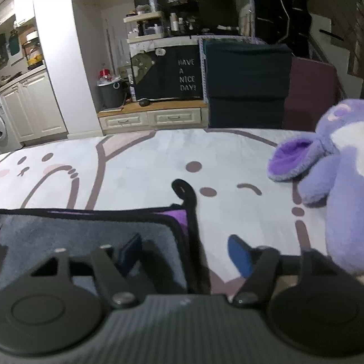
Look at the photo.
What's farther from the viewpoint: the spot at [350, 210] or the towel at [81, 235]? towel at [81, 235]
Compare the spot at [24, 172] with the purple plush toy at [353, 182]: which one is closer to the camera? purple plush toy at [353, 182]
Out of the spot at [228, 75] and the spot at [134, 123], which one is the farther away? spot at [134, 123]
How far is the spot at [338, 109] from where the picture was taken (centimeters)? 19.4
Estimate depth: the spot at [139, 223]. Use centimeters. 18.1
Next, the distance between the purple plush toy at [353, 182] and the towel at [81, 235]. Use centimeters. 24.7
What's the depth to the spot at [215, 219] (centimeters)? 18.9
